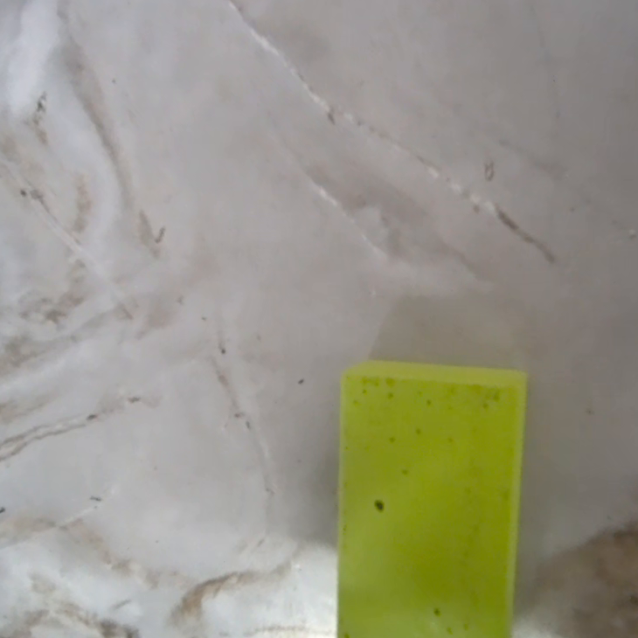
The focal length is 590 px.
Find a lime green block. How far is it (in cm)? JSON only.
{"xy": [432, 421], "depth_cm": 9.0}
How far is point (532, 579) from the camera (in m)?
0.10
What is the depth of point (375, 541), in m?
0.09
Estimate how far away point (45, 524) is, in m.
0.14
